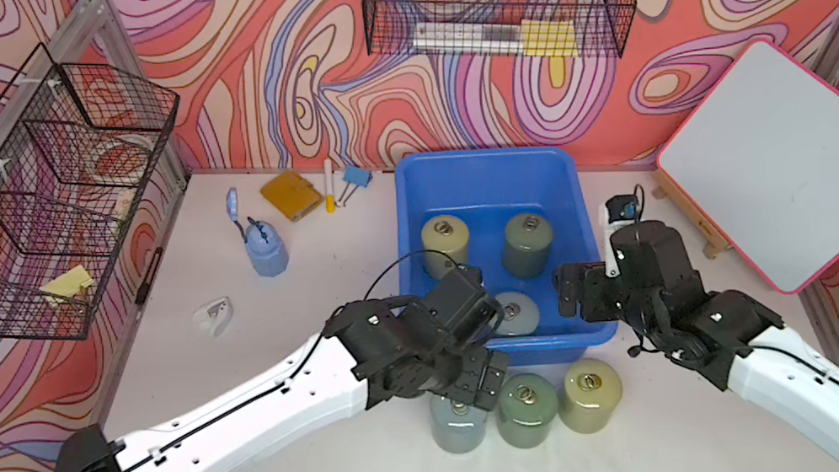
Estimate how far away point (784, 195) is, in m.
0.982
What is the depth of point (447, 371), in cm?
62.3
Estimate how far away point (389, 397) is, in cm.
53.2
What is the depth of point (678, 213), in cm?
115.4
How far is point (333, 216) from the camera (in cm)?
116.4
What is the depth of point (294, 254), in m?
1.103
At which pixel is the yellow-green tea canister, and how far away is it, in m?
(592, 387), 0.836 m
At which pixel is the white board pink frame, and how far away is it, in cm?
(790, 174), 114.3 cm
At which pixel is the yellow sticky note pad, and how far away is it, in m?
(294, 197), 1.173 m
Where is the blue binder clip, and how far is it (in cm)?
(355, 177), 120.7 cm
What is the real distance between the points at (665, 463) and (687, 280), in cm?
39.6
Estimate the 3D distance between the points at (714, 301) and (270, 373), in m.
0.416
